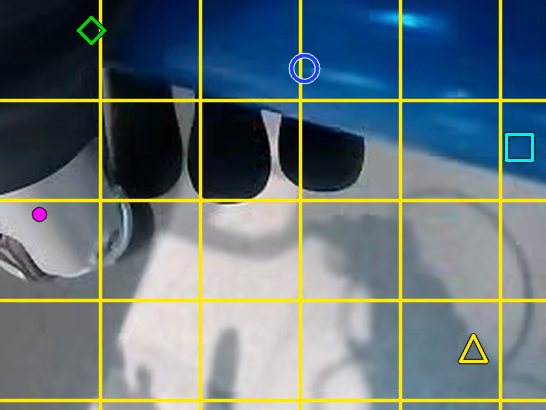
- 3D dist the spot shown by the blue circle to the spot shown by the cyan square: 1.2 in
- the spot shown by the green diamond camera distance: 2.6 in
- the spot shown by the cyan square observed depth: 2.8 in
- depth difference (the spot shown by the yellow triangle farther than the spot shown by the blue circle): 14.5 in
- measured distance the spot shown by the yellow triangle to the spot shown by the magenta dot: 16.5 in
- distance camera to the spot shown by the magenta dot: 3.5 in
